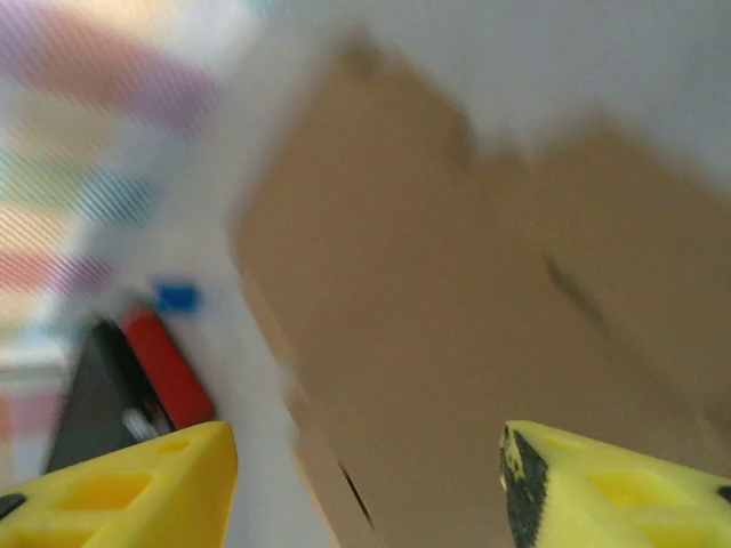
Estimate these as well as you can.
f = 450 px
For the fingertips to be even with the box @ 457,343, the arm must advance 6.9 in.
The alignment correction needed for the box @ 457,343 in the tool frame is 2.4 in right and 3.8 in down.
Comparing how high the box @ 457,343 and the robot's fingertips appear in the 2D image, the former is higher.
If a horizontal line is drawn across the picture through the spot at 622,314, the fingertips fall below it.
